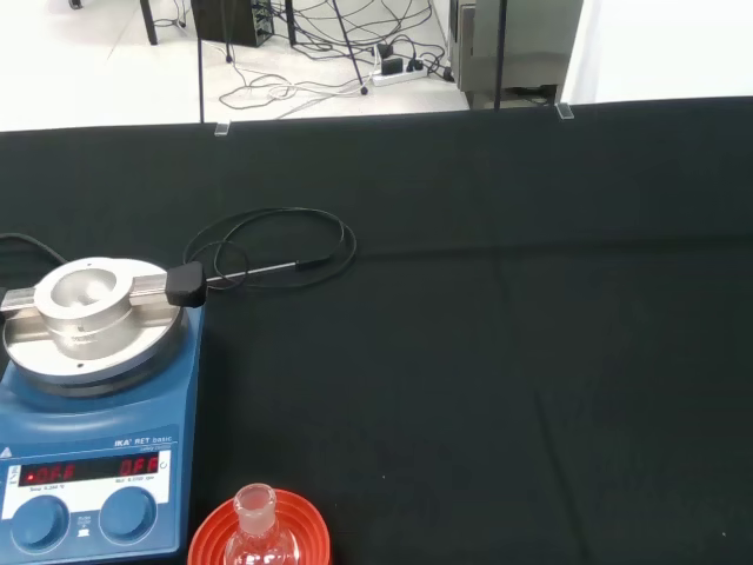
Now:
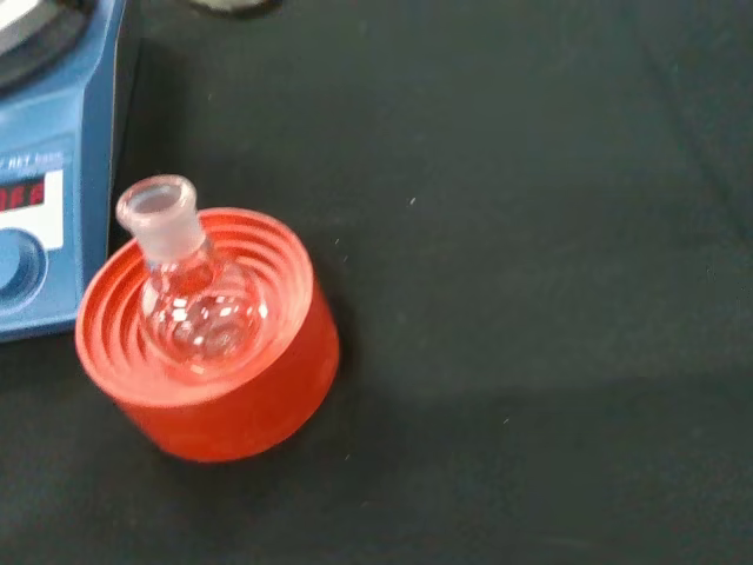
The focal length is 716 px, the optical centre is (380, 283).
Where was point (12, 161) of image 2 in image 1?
[137, 440]
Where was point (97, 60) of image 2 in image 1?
[190, 371]
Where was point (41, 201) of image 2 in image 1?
[156, 470]
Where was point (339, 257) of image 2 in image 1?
[336, 515]
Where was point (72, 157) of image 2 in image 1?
[177, 440]
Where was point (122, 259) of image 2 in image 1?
[213, 518]
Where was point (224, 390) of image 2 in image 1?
out of view
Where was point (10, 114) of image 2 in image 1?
[135, 407]
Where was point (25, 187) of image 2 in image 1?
[145, 459]
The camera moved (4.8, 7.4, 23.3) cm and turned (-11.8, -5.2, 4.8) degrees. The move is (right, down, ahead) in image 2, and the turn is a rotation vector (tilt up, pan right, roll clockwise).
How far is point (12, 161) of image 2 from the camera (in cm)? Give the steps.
Same point in image 1: (137, 440)
Lens distortion: small
With the camera's turn undone = (137, 440) rotated by (11.8, 5.2, -4.8) degrees = (220, 304)
Disparity in x = 220 − 12 = 208 px
Pixels from centre = 220 − 380 = -160 px
Depth = (focal length × move right − pixels from centre × move ahead) ÷ disparity = (716 × 4.8 − (-160) × 23.3) ÷ 208 = (3436.8 − (-3728)) ÷ 208 = 7164.8 ÷ 208 = 34.4 cm
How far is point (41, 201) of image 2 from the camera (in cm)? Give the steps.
Same point in image 1: (156, 470)
Lens distortion: small
With the camera's turn undone = (156, 470) rotated by (11.8, 5.2, -4.8) degrees = (241, 330)
Disparity in x = 241 − 41 = 200 px
Pixels from centre = 241 − 380 = -139 px
Depth = (focal length × move right − pixels from centre × move ahead) ÷ disparity = (716 × 4.8 − (-139) × 23.3) ÷ 200 = (3436.8 − (-3238.7)) ÷ 200 = 6675.5 ÷ 200 = 33.4 cm
